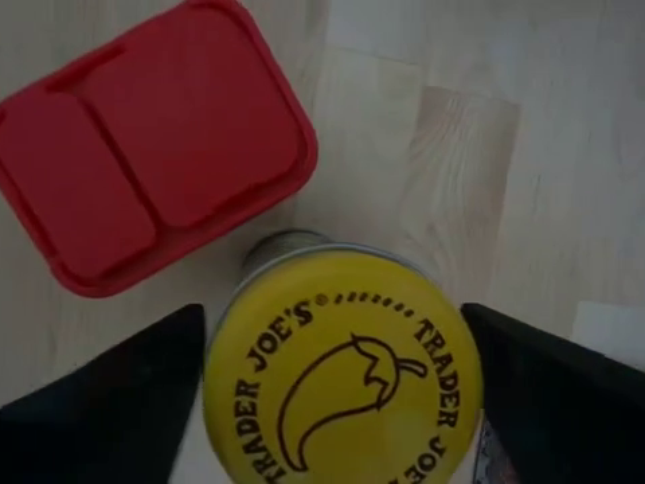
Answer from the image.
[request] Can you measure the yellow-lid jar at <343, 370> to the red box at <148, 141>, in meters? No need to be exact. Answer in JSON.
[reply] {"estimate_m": 0.06}
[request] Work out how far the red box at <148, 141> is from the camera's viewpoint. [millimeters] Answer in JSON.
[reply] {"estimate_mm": 87}
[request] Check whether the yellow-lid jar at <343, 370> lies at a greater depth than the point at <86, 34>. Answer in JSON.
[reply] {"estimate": false}
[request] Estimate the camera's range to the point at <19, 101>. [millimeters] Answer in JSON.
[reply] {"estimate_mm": 83}
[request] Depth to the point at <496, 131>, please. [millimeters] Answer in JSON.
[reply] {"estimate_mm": 185}
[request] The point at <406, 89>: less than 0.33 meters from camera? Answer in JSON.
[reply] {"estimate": true}
